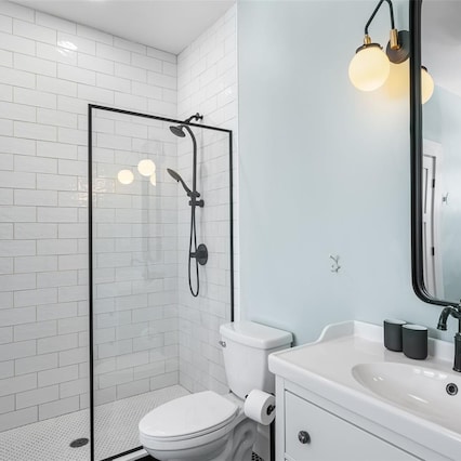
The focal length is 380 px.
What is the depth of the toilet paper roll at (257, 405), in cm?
163.6
